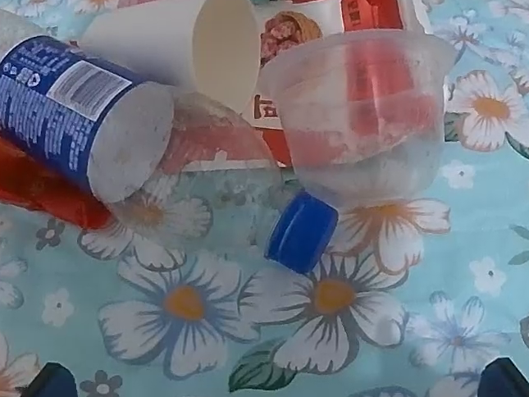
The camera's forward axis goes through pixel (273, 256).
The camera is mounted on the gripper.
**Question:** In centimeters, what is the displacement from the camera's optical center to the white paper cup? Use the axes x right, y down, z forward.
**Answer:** (-4.3, -8.7, 21.6)

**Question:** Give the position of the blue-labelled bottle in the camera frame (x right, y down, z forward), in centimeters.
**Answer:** (-9.0, -5.0, 19.7)

